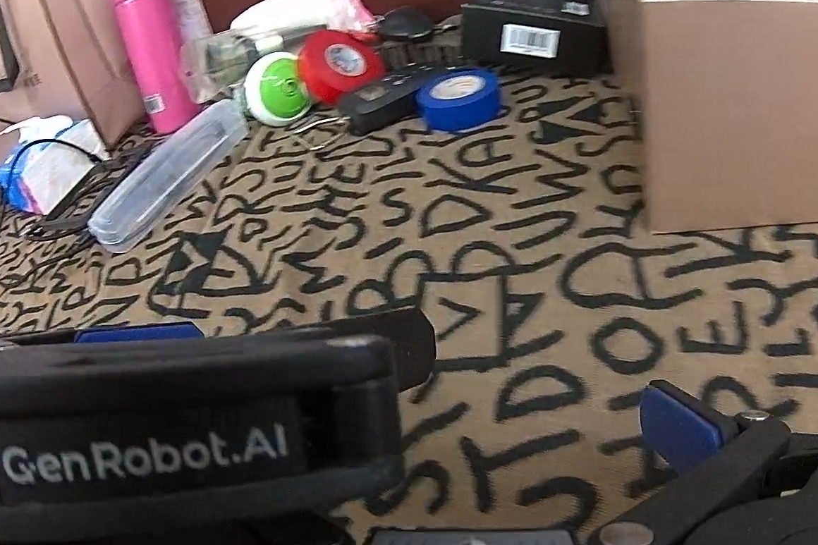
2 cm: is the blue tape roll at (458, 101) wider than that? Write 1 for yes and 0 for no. 1
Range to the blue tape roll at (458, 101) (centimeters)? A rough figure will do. approx. 34 cm
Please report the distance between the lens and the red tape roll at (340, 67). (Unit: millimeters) approx. 404 mm
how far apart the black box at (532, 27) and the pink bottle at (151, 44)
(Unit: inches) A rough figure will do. approx. 15 in
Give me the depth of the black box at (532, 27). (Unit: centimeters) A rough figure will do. approx. 35 cm
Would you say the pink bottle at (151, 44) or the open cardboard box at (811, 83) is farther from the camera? the pink bottle
